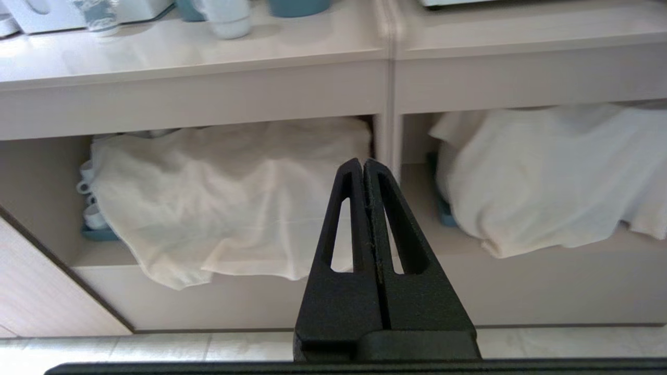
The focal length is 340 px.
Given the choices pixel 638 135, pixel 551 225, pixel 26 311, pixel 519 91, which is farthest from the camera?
pixel 26 311

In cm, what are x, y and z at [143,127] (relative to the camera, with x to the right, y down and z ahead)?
(-32.2, -9.9, 57.0)

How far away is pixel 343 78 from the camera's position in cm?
50.1

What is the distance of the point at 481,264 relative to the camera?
815 millimetres

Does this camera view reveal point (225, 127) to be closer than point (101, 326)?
Yes

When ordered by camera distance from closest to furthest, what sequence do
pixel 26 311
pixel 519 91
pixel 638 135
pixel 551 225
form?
pixel 519 91
pixel 638 135
pixel 551 225
pixel 26 311

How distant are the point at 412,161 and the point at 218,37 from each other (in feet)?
2.18

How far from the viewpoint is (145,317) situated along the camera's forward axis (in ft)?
3.46

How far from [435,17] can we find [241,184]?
51.8 centimetres

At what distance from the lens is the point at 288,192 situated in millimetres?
777

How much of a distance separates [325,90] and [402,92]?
4.61 inches

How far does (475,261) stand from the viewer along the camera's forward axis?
0.81 meters

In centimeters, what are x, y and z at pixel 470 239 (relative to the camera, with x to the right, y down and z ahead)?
(32.7, 12.8, 82.1)

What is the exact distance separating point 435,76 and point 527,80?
0.437 feet

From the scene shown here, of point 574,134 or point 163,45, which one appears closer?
point 163,45

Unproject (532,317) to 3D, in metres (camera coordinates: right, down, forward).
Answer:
(0.582, 0.385, 0.992)

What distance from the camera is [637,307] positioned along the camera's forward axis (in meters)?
0.94

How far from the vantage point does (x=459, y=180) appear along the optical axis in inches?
29.40

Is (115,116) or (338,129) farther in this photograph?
(338,129)

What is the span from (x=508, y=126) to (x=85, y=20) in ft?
2.70

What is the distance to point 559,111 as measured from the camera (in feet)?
2.14

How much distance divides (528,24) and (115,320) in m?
1.27

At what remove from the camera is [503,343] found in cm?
104.5
